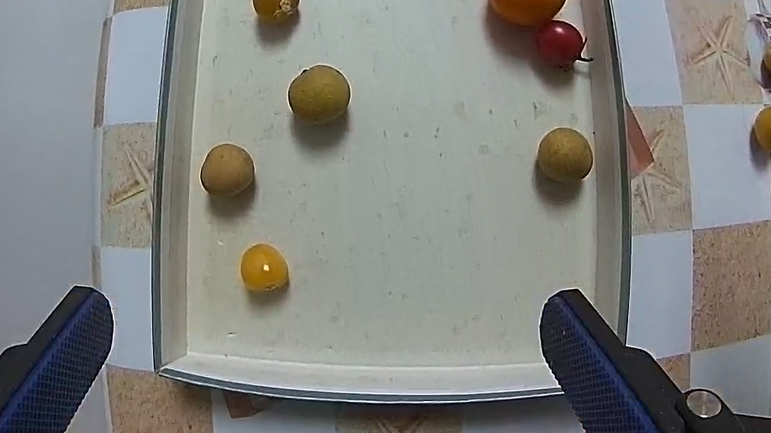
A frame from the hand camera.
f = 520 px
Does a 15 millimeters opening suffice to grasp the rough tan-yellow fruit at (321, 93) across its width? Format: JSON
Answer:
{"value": false}
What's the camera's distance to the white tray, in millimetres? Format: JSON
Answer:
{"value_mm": 239}
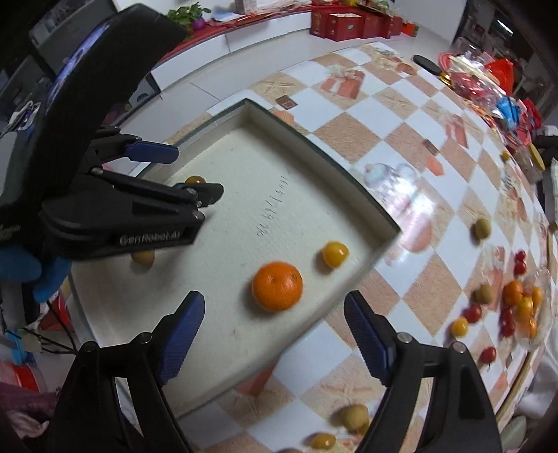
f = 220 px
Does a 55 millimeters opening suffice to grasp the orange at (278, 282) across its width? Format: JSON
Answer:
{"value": true}
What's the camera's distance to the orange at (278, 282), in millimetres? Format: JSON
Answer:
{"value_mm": 157}
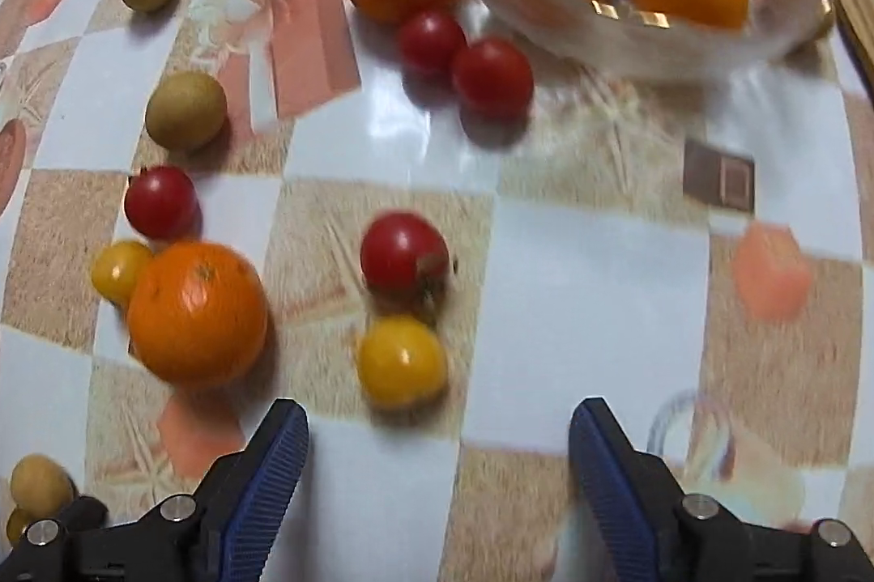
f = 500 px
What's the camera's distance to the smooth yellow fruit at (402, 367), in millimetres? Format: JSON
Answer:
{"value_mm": 114}
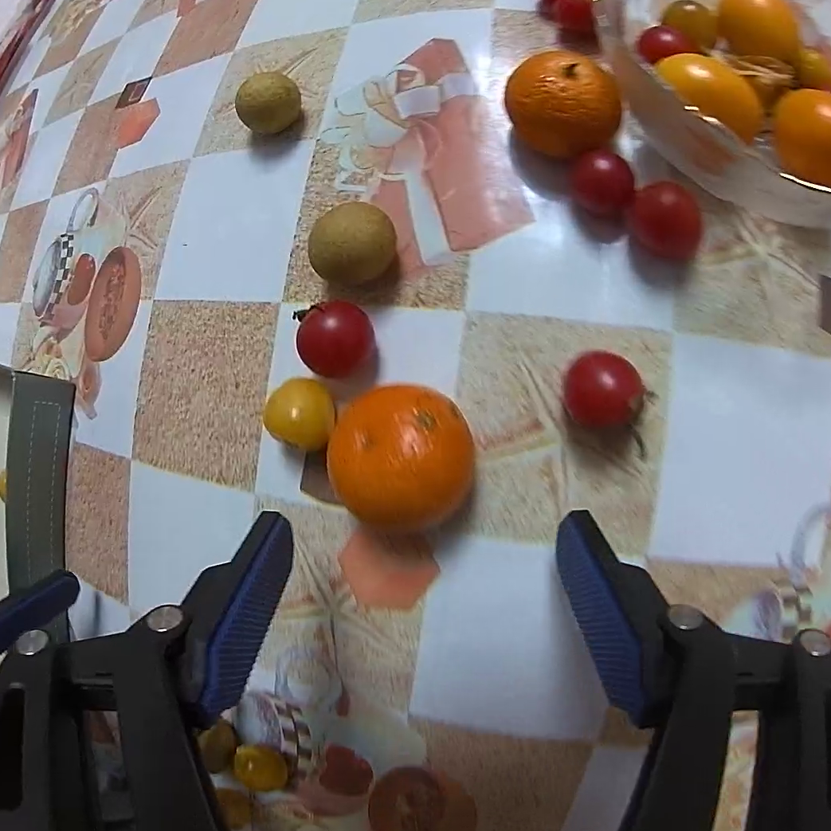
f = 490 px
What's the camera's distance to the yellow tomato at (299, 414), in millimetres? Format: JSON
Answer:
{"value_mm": 140}
